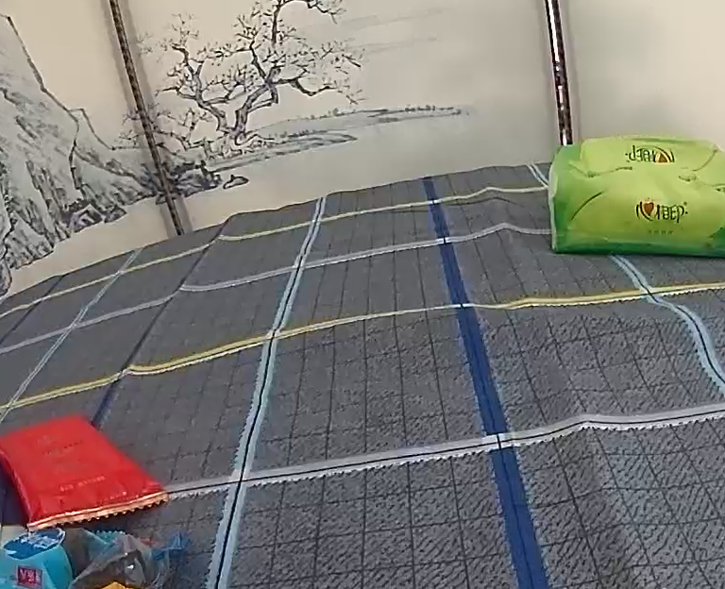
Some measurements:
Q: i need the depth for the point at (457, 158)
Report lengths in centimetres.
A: 67.9 cm
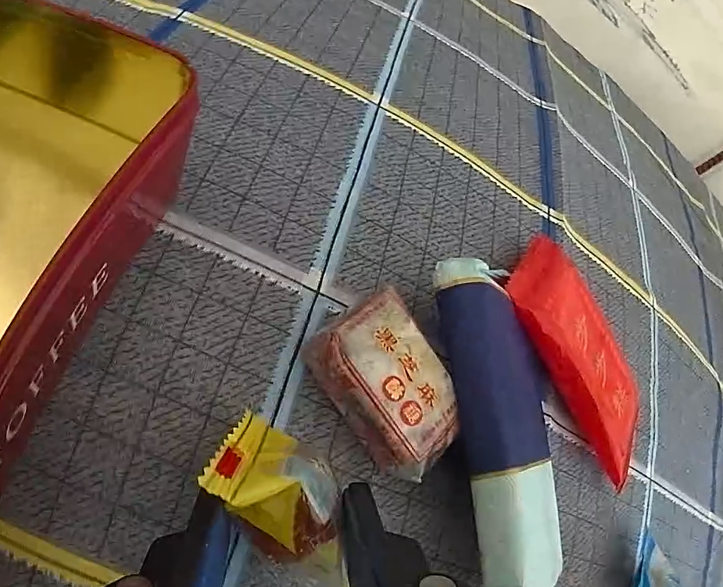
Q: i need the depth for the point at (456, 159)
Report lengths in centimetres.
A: 22.7 cm
